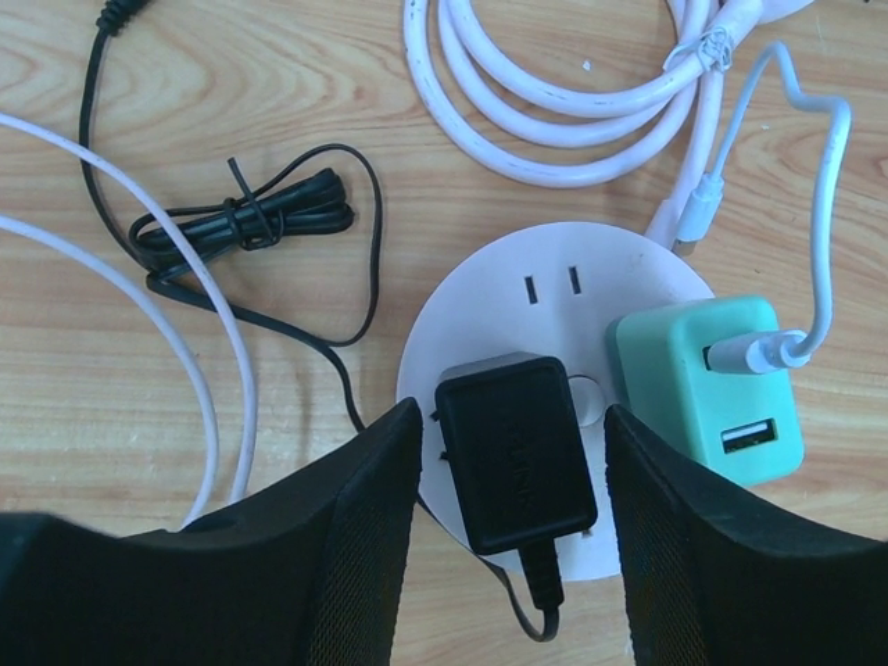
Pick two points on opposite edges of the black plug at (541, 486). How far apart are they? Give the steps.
Actual size: about 2.6 cm
Edges: (459, 505), (589, 475)
Apparent size = sqrt((589 - 459)^2 + (505 - 475)^2) = 133 px
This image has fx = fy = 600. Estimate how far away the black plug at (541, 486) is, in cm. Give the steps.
Distance = focal length * actual size / apparent size = 600 * 2.6 / 133 = 11.7 cm
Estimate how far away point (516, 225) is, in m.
0.193
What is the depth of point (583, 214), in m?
0.196
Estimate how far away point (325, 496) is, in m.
0.089
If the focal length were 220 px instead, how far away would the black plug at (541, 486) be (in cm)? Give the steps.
Distance = focal length * actual size / apparent size = 220 * 2.6 / 133 = 4.3 cm
